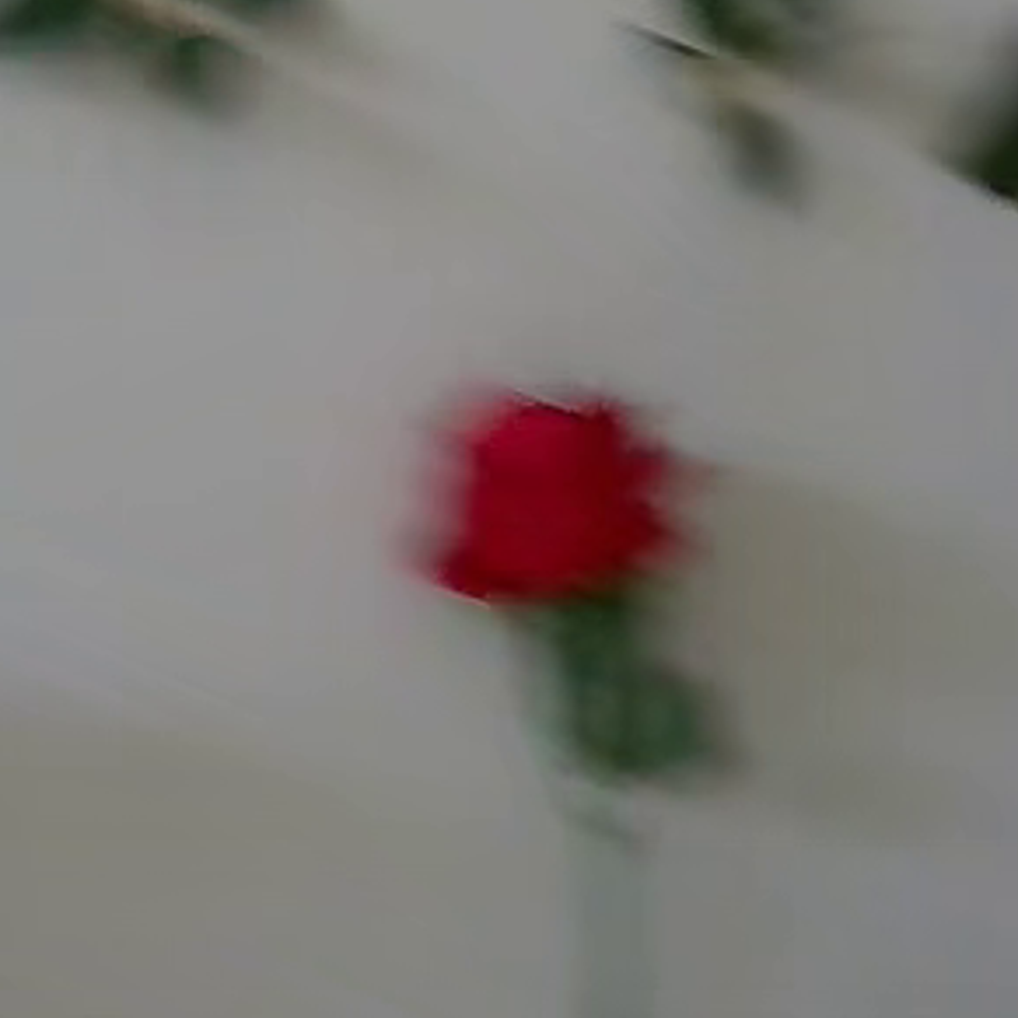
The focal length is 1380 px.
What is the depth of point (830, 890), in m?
0.501
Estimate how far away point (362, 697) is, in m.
0.436
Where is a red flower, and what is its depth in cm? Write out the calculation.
Position in the image: (522, 495)
Edge pixels: (449, 498), (666, 498)
Span in pixels = 666 - 449 = 217 px
Physical span: about 7.0 cm
Depth = focal length * physical span / span in pixels = 1380 * 7.0 / 217 = 44.5 cm
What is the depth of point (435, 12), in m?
0.511
